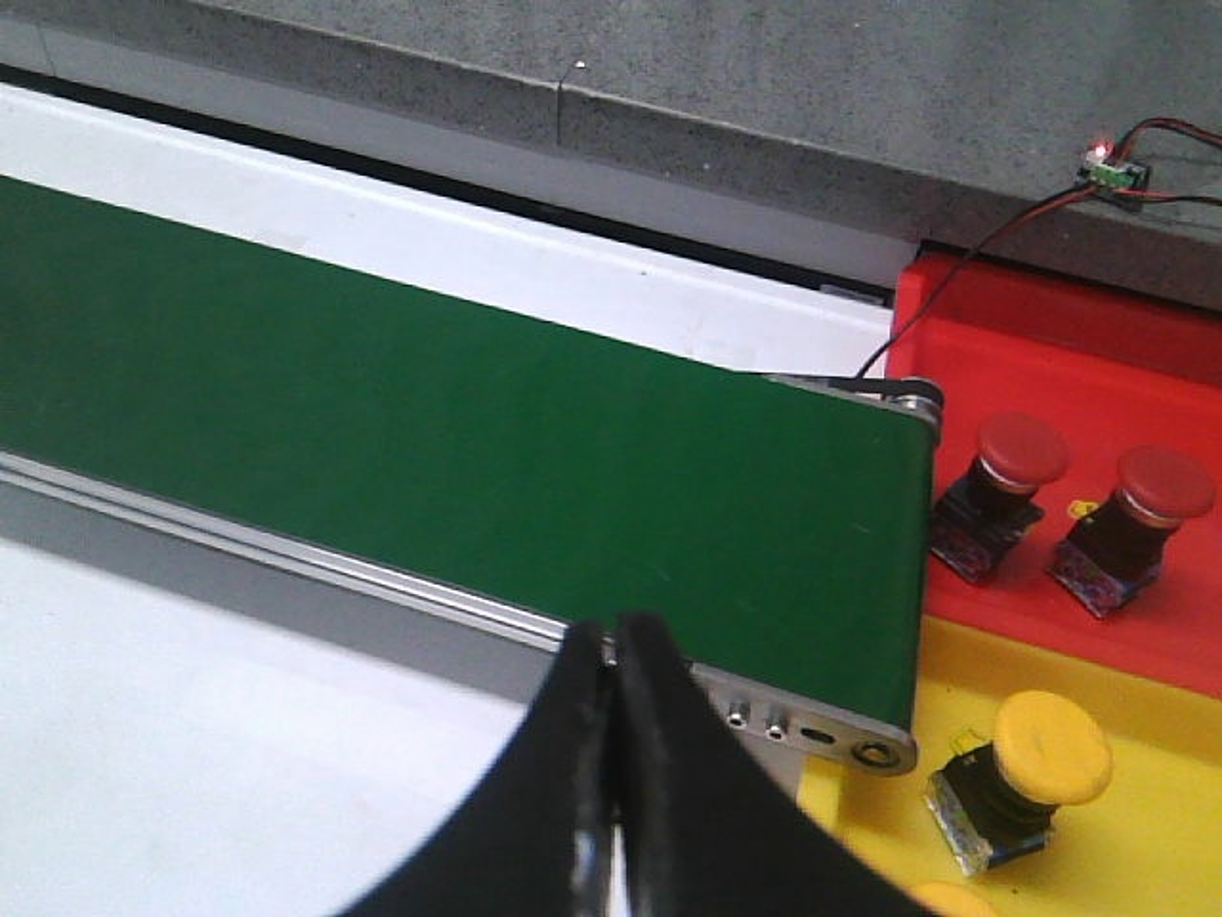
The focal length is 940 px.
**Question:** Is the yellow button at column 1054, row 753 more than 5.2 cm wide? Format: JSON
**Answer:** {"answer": false}

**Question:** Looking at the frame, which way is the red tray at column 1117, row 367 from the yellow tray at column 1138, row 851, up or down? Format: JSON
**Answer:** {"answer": "up"}

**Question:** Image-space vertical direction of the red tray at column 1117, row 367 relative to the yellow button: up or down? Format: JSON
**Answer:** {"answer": "up"}

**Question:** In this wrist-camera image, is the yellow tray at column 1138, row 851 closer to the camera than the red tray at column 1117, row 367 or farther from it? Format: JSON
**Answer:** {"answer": "closer"}

